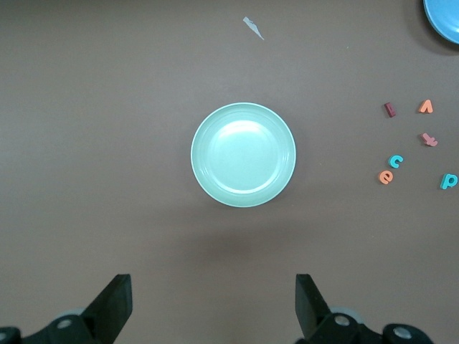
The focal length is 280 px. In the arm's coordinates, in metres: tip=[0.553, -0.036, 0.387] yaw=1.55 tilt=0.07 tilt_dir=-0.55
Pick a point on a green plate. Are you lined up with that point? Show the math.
Green plate: at (242, 146)
Going straight down, the gripper lands at: (233, 178)
Gap right in the image ≈ 0.019 m
Gap up in the image ≈ 0.060 m
Image right, in the arm's axes = (cos(yaw), sin(yaw)) = (cos(1.55), sin(1.55)) = (0.021, 1.000)
Image up, in the arm's axes = (-sin(yaw), cos(yaw)) = (-1.000, 0.021)
Move = gap right × image right + gap up × image up = 0.019 × (0.021, 1.000) + 0.060 × (-1.000, 0.021) = (-0.060, 0.020) m
Target = tip + move = (0.553, -0.036) + (-0.060, 0.020) = (0.493, -0.016) m
Distance to move = √((-0.060)² + 0.020²) = 0.063 m
Lined up (within 0.02 m)? 0.063 ≥ 0.02, so no
